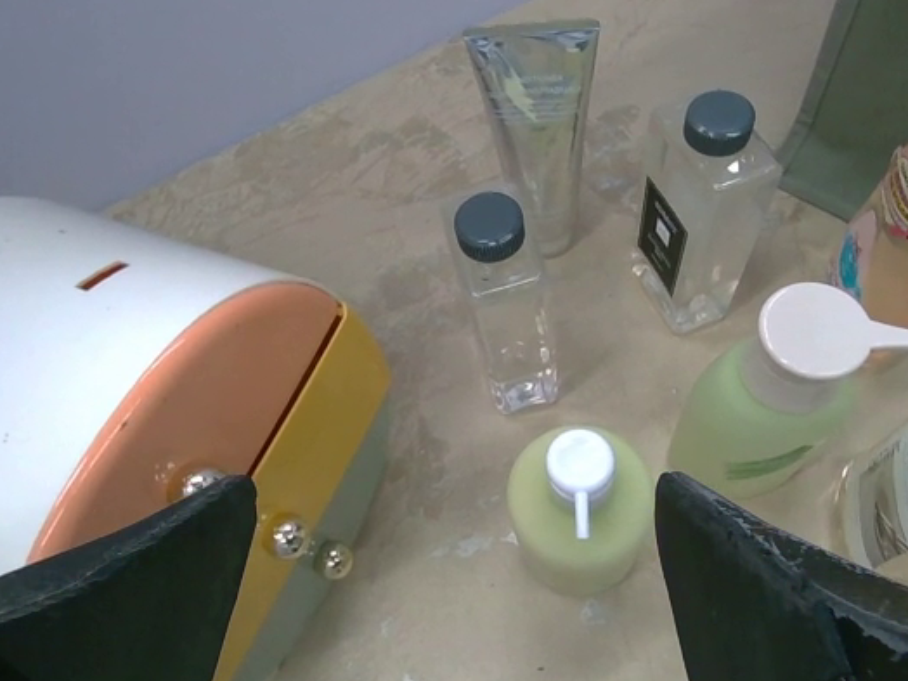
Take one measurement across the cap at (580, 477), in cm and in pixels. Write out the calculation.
Physical size ~ 4.8 cm
Edge pixels: (580, 428), (580, 538)
Size in the image = 538 - 428 = 110 px
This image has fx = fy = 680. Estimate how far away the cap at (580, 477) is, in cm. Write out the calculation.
Depth = focal length * physical size / size in the image = 680 * 4.8 / 110 = 29.7 cm
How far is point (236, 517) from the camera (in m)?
0.136
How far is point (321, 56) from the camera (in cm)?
61.9
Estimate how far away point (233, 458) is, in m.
0.289
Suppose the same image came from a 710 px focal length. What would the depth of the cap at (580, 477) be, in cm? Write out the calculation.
Depth = focal length * physical size / size in the image = 710 * 4.8 / 110 = 31.0 cm
